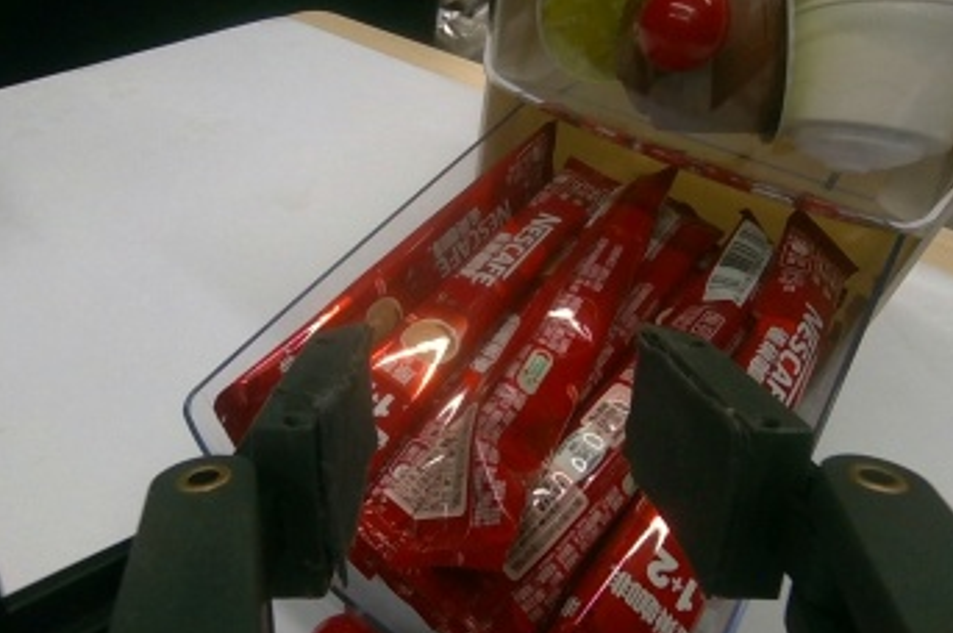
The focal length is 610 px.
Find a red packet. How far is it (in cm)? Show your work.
Position in the image: (798, 295)
Opposite edges: (758, 294), (830, 323)
Size in pixels = √((830 − 758)² + (323 − 294)²) = 78 px
Real size ≈ 2.0 cm
Depth = focal length × real size ÷ size in pixels = 610 × 2.0 ÷ 78 = 15.6 cm
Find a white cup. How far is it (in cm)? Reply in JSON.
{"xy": [901, 56], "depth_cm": 12.1}
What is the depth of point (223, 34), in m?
0.460
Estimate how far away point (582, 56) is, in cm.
15.9
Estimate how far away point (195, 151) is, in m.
0.338
